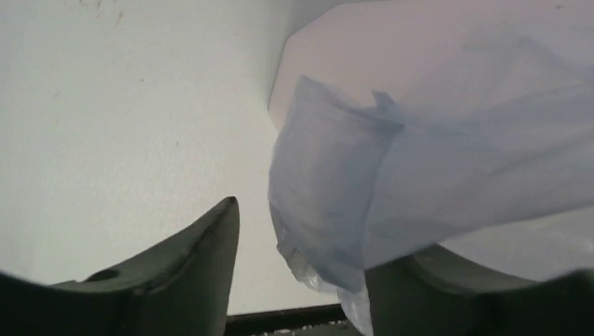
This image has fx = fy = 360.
Query: If you measured from the camera, how much farther would point (336, 8) be than point (101, 276)? [millimetres]
Result: 236 mm
Query: If you measured from the camera, how much farther would point (144, 24) be than point (433, 264)? [millimetres]
Result: 164 mm
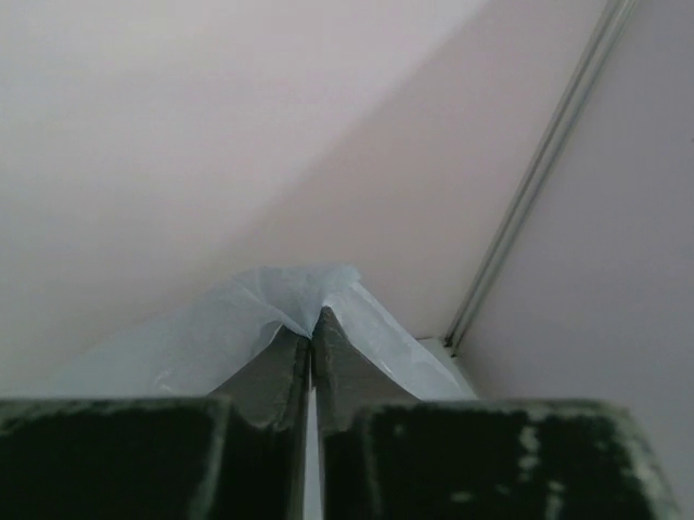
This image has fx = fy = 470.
Query: If you measured from the camera, how much farther would point (433, 225) be than point (307, 37)? [millimetres]
Result: 291 mm
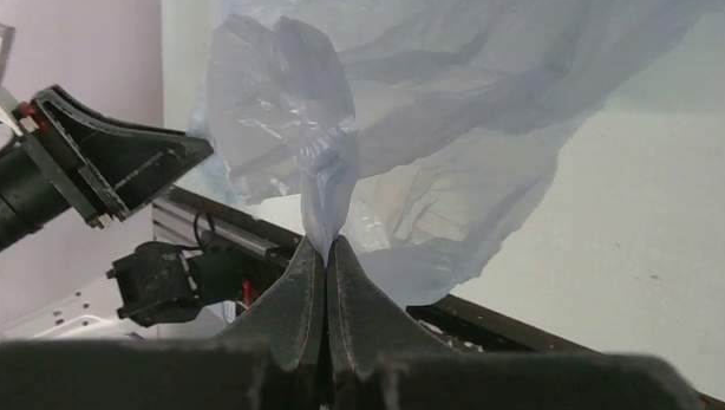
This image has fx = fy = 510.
Query: If you measured from the camera, how much farther would point (115, 111) be than point (599, 79)? [millimetres]
Result: 499 mm
